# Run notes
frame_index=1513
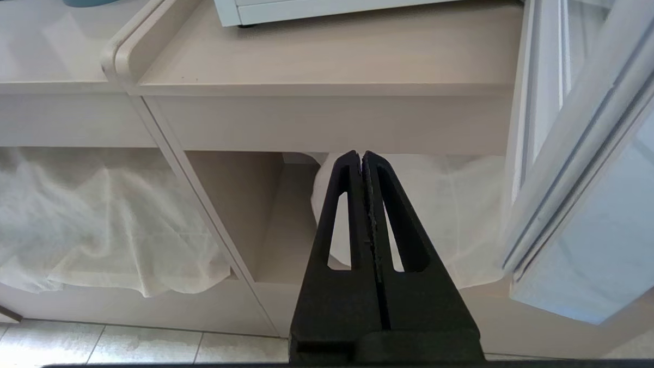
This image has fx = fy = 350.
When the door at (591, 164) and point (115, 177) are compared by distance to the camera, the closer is the door at (591, 164).
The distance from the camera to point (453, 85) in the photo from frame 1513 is 32.7 cm.
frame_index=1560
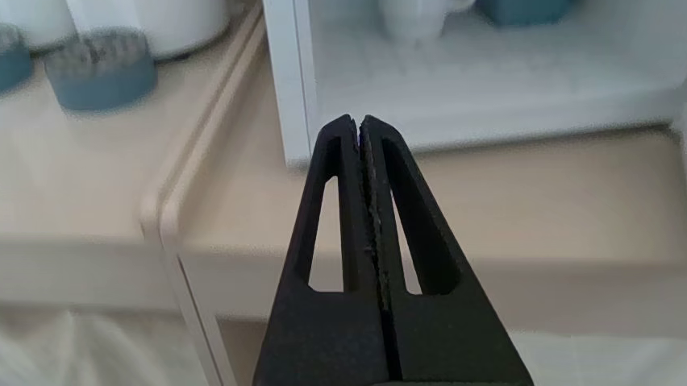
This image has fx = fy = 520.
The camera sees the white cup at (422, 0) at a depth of 50.1 cm.
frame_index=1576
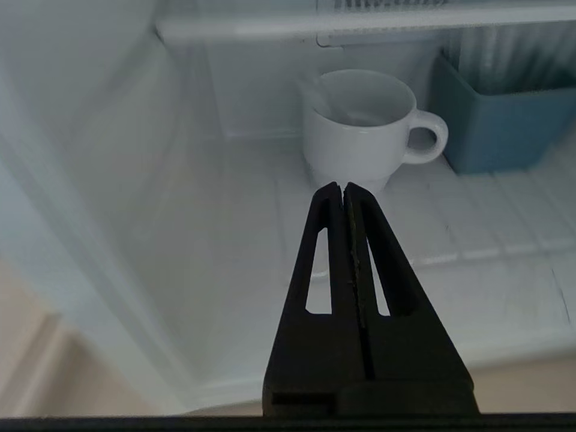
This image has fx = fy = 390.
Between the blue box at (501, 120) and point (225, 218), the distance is 21.7 cm.
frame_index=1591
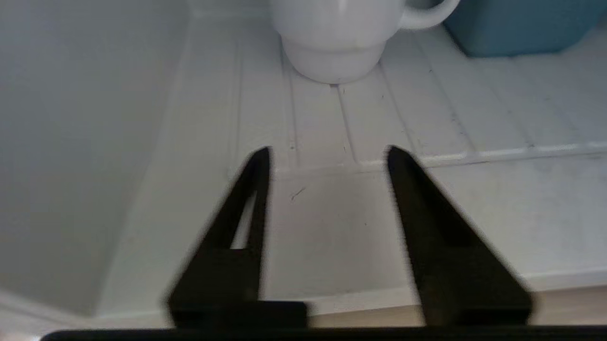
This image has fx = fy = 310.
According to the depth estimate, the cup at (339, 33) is 16.2 cm from the camera.
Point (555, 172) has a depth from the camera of 15.9 cm.
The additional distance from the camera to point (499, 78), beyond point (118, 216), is 4.5 cm.
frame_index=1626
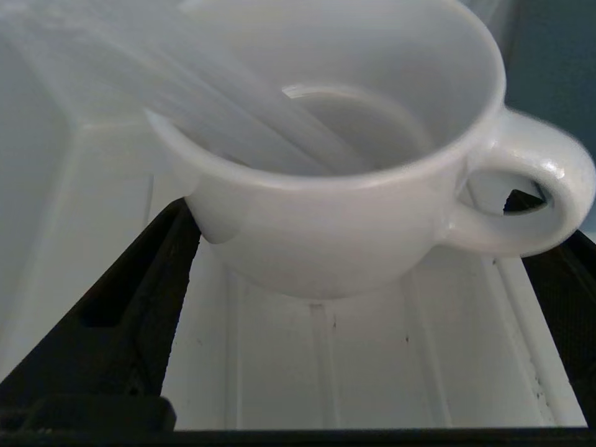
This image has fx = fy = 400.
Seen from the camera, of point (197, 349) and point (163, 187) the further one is point (163, 187).
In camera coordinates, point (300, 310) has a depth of 14.4 cm.
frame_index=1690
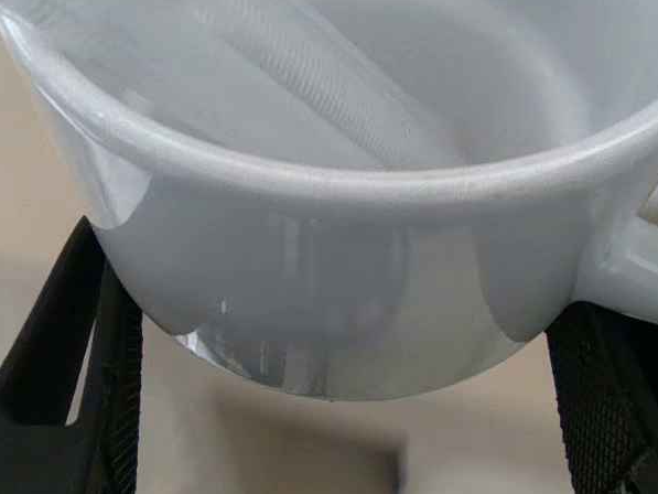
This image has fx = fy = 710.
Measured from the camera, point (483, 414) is 32.3 cm away.
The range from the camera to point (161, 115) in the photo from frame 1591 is 19.5 cm.
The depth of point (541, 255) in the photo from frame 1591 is 13.7 cm.
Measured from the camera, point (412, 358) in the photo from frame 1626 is 13.0 cm away.
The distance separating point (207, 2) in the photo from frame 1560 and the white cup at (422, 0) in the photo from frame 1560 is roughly 29.4 cm.
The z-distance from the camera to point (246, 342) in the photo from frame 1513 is 105.3 cm.
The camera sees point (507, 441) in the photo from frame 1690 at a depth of 33.7 cm.
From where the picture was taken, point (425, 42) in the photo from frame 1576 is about 31.2 cm away.
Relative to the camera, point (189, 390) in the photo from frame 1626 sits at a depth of 13.4 cm.
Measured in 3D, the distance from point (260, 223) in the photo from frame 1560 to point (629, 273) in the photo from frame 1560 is 27.5 cm.
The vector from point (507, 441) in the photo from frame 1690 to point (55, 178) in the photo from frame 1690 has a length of 27.9 cm.
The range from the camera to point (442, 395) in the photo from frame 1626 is 12.3 cm.
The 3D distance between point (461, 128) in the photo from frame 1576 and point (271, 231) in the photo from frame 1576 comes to 16.2 cm.
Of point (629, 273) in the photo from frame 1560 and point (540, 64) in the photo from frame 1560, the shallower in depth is point (629, 273) in the photo from frame 1560.
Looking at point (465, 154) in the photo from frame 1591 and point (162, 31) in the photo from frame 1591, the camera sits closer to point (465, 154) in the photo from frame 1591.
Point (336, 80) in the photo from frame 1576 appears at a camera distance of 30.6 cm.
